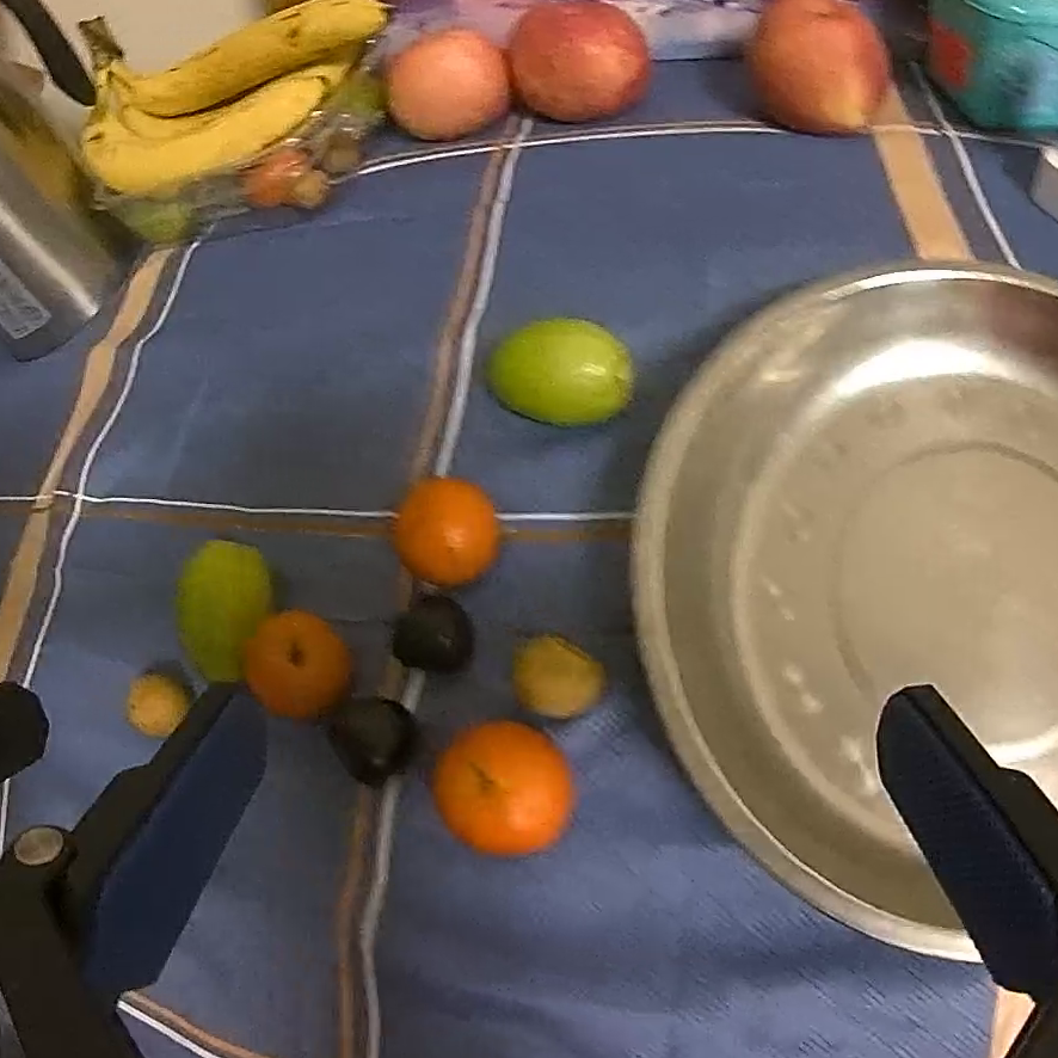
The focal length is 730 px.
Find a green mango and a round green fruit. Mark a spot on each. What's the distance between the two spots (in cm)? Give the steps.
Green mango: pixel (223, 607), depth ≈ 23.0 cm
Round green fruit: pixel (559, 370), depth ≈ 24.9 cm
Gap in the image plane ≈ 14.1 cm
Depth gap = 24.9 - 23.0 = 1.9 cm
Distance = √(gap in the image plane² + depth gap²) = √(14.1² + 1.9²) = 14.2 cm
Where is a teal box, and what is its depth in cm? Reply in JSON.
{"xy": [1006, 37], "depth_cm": 26.6}
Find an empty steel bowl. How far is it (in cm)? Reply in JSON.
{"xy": [964, 594], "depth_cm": 21.2}
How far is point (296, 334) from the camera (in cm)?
32.8
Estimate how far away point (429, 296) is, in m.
0.320
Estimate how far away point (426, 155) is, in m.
0.378
